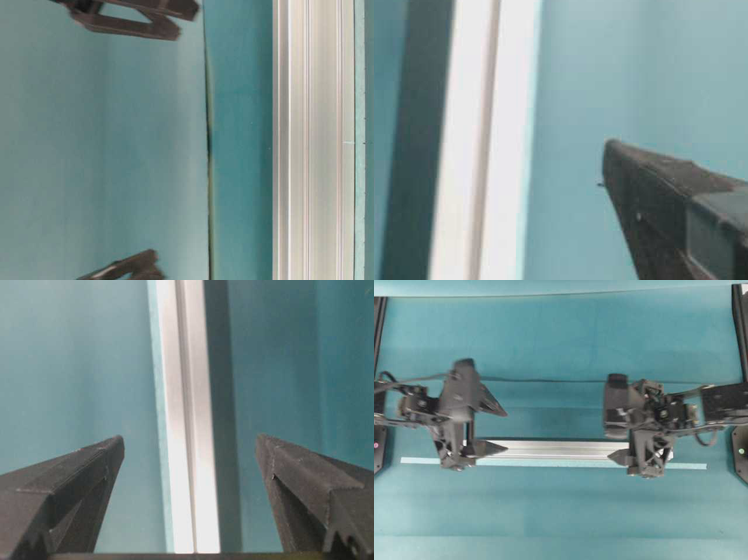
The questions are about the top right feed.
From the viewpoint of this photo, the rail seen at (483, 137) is 29 cm away.
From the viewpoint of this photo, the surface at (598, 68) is 34 cm away.
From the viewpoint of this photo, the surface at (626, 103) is 34 cm away.
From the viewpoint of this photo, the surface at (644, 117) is 34 cm away.
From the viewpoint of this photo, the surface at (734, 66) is 36 cm away.
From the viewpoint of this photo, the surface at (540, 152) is 33 cm away.
